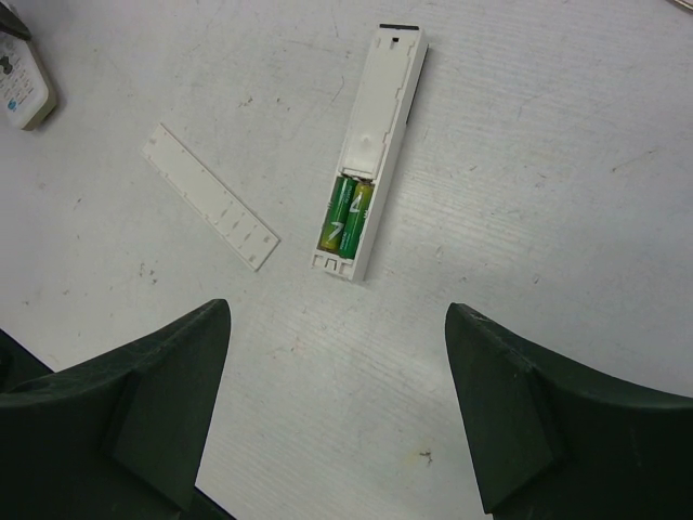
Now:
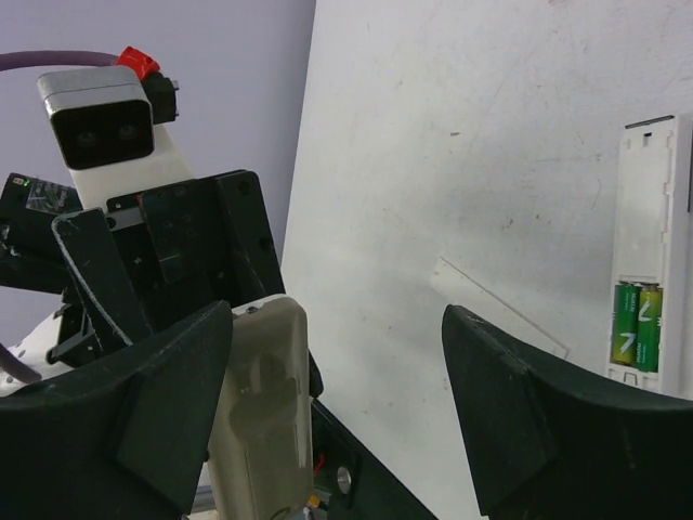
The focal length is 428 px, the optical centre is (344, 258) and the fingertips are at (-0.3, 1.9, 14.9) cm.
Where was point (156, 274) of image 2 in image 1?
out of view
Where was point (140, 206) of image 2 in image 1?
out of view
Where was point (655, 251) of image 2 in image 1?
[377, 150]
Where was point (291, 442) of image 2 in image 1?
out of view
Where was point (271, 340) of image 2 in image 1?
out of view
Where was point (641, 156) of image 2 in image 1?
[386, 58]
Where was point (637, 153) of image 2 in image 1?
[383, 54]
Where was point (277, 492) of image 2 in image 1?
out of view
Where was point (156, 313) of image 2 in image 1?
out of view
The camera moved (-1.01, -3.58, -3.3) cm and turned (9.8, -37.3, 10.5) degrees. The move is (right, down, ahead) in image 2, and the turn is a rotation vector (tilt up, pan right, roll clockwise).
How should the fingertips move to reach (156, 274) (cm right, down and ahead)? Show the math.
In image 1: out of view, so can't triangulate
Depth by eye ≈ 22.7 cm
Right of the camera = (x − centre x) × depth / focal length = (156 − 344) × 22.7 / 428 = -10.0 cm
Down from the camera = (y − centre y) × depth / focal length = (274 − 258) × 22.7 / 428 = 0.8 cm
Offset = (right, down, depth) − fingertips = (-10.0, 0.8, 22.7) − (-0.3, 1.9, 14.9) = (-9.7, -1.1, 7.8) cm
Between the fingers? no
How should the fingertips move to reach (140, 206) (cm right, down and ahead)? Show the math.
In image 1: out of view, so can't triangulate
Depth by eye ≈ 21.6 cm
Right of the camera = (x − centre x) × depth / focal length = (140 − 344) × 21.6 / 428 = -10.3 cm
Down from the camera = (y − centre y) × depth / focal length = (206 − 258) × 21.6 / 428 = -2.6 cm
Offset = (right, down, depth) − fingertips = (-10.3, -2.6, 21.6) − (-0.3, 1.9, 14.9) = (-10.0, -4.5, 6.7) cm
Between the fingers? no
